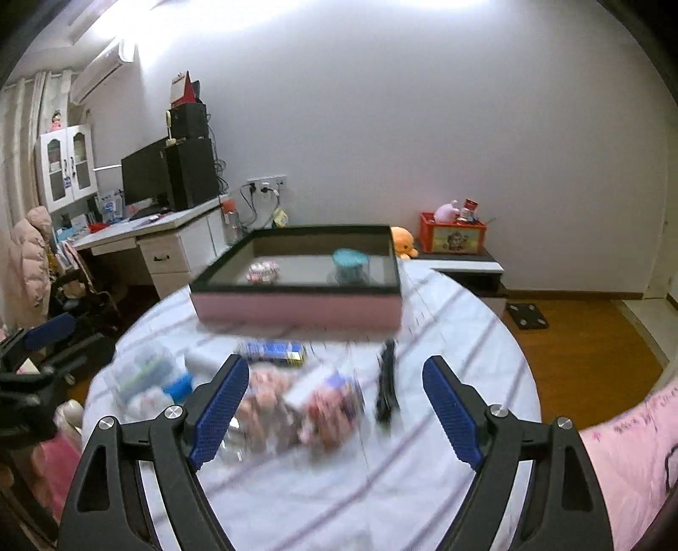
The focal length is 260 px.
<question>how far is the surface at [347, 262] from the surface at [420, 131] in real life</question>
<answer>116.8 cm</answer>
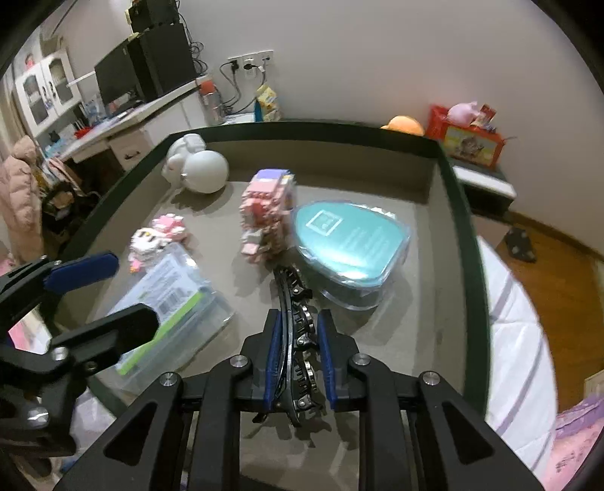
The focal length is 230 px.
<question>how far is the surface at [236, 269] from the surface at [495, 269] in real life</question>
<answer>20.3 cm</answer>
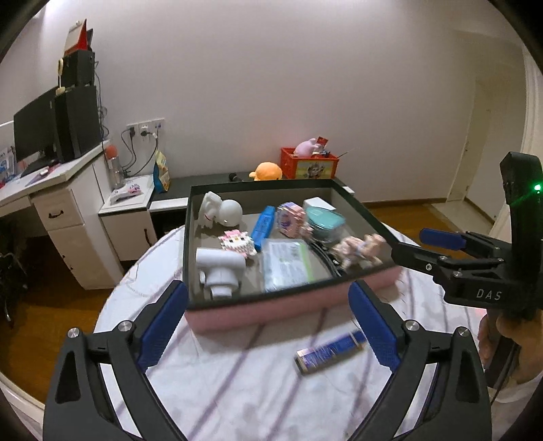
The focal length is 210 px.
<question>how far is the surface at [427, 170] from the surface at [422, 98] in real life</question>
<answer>88.6 cm</answer>
